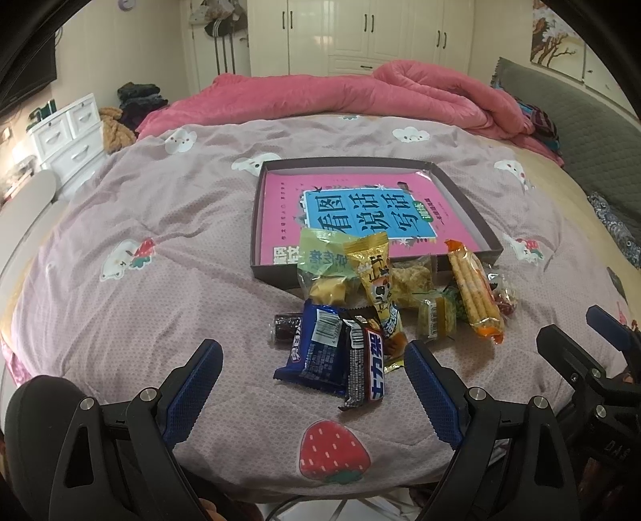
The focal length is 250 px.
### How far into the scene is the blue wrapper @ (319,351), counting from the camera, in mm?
Around 178 millimeters.

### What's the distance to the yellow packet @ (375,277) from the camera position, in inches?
Around 7.4 inches.

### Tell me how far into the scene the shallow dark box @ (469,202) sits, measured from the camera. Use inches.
Around 12.1 inches.

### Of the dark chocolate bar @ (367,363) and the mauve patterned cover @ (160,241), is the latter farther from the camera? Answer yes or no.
Yes.

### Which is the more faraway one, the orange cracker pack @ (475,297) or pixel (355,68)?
Pixel (355,68).

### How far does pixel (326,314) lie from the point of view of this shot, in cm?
Around 18.7 centimeters.

